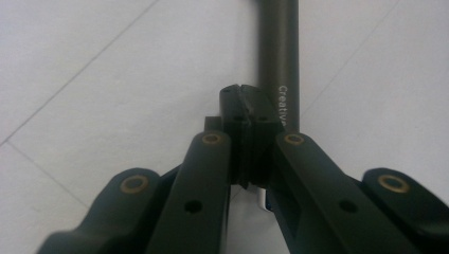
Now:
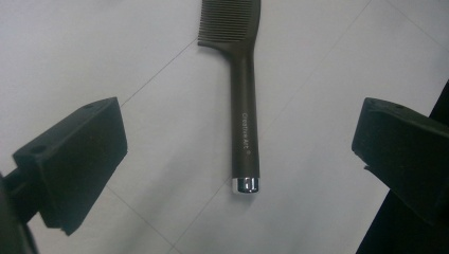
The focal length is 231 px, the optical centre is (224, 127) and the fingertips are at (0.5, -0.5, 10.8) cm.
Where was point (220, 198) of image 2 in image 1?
[238, 208]
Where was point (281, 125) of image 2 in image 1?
[328, 103]
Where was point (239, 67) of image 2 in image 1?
[275, 7]
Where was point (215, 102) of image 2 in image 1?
[233, 63]
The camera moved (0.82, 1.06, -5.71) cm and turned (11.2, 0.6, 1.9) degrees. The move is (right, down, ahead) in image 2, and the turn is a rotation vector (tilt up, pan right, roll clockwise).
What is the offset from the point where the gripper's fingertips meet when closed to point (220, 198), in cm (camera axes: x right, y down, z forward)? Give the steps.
Same point in image 1: (238, 208)
Lens distortion: small
Without the rotation = (238, 208) rotated by (-11.2, -0.6, -1.9) degrees = (241, 263)
Disparity in y = 263 - 198 = 65 px
Pixels from centre = 263 - 127 = 136 px
Depth = (focal length * move down - pixels from centre * move ahead) / disparity = (231 * 1.06 - 136 * (-5.71)) / 65 = (244.86 - (-776.56)) / 65 = 1021.42 / 65 = 15.7 cm
Right of the camera = (x - centre x) * depth / focal length = (220 - 224) * 15.7 / 231 = -0.3 cm
Down from the camera = (y - centre y) * depth / focal length = (198 - 127) * 15.7 / 231 = 4.8 cm
Offset = (right, down, depth) - fingertips = (-0.3, 4.8, 15.7) - (0.5, -0.5, 10.8) = (-0.8, 5.3, 4.9) cm
Would the fingertips close on that exact spot? no
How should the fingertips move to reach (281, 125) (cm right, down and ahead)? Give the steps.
Same point in image 1: (328, 103)
Lens distortion: small
Without the rotation = (328, 103) rotated by (-11.2, -0.6, -1.9) degrees = (325, 145)
Disparity in x = 325 - 281 = 44 px
Pixels from centre = 325 - 224 = 101 px
Depth = (focal length * move right - pixels from centre * move ahead) / disparity = (231 * 0.82 - 101 * (-5.71)) / 44 = (189.42 - (-576.71)) / 44 = 766.13 / 44 = 17.4 cm
Right of the camera = (x - centre x) * depth / focal length = (281 - 224) * 17.4 / 231 = 4.3 cm
Down from the camera = (y - centre y) * depth / focal length = (125 - 127) * 17.4 / 231 = -0.2 cm
Offset = (right, down, depth) - fingertips = (4.3, -0.2, 17.4) - (0.5, -0.5, 10.8) = (3.8, 0.3, 6.6) cm
Would the fingertips close on that exact spot? no
